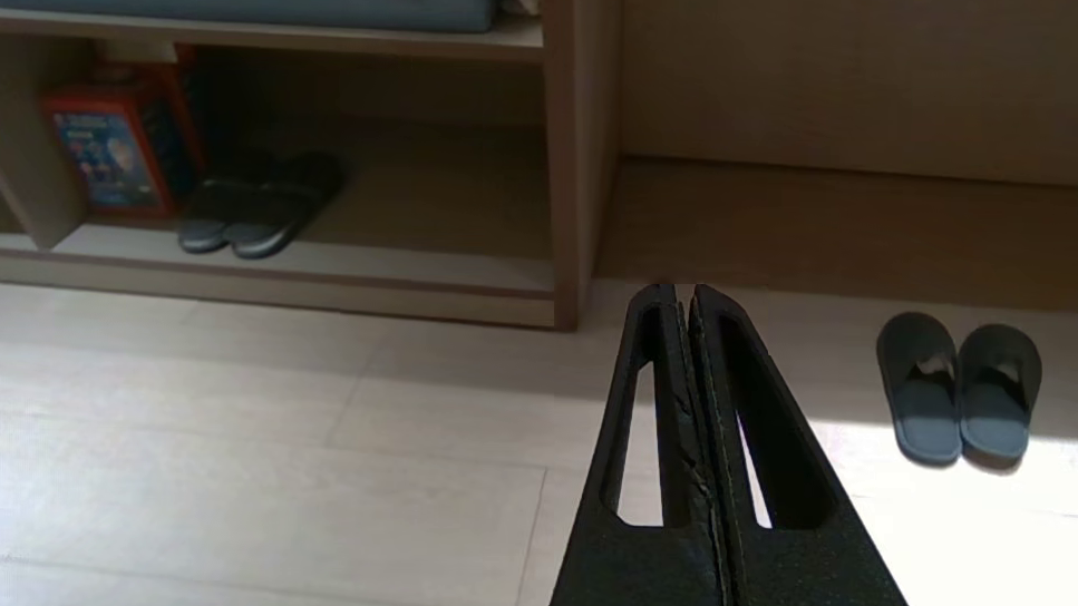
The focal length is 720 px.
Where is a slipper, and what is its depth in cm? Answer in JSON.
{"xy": [915, 341], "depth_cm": 102.5}
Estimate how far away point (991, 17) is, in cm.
120.8
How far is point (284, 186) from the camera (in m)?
1.159
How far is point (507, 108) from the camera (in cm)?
137.2
